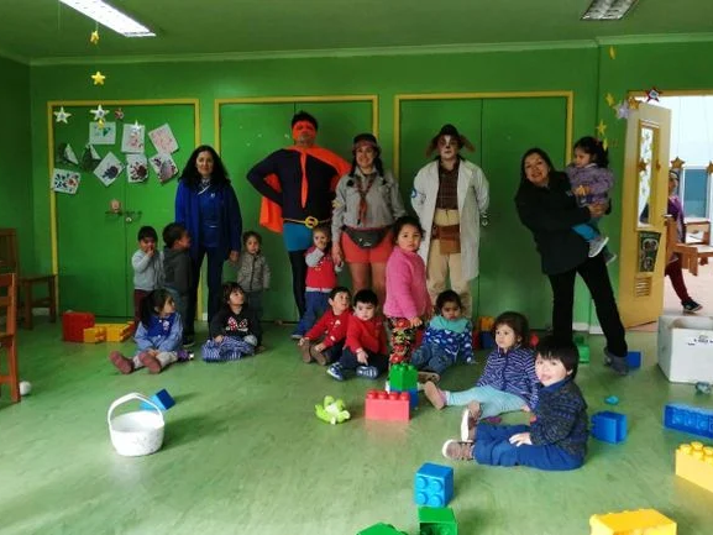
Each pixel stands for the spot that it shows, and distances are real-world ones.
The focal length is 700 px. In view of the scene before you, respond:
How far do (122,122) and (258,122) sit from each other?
4.31 feet

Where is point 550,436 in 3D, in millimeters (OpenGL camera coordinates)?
(825, -720, -2982)

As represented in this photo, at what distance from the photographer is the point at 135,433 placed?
3096mm

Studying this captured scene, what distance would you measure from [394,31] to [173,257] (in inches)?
98.0

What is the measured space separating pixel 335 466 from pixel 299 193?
9.71ft

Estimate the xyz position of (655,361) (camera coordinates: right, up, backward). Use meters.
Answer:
(2.13, -0.67, -4.98)

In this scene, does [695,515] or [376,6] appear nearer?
[695,515]

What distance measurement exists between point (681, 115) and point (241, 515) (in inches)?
455

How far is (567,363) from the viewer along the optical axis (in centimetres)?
297

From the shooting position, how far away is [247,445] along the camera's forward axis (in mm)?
3289

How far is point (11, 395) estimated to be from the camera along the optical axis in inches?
156

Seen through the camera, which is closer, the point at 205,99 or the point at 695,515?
the point at 695,515

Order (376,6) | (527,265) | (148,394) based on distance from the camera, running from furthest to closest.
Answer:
(527,265)
(376,6)
(148,394)

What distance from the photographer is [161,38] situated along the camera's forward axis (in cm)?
584

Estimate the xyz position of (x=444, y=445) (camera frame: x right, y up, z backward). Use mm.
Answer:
(400, -812, -3204)

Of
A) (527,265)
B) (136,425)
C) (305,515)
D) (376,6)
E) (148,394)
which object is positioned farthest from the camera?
(527,265)

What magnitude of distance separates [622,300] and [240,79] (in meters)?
3.90

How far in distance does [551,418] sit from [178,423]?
186cm

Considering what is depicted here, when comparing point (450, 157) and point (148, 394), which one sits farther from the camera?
point (450, 157)

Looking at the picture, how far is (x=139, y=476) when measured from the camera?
2923mm

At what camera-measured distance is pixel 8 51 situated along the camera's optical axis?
632cm

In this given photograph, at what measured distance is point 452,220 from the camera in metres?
5.28

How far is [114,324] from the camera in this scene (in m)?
5.97
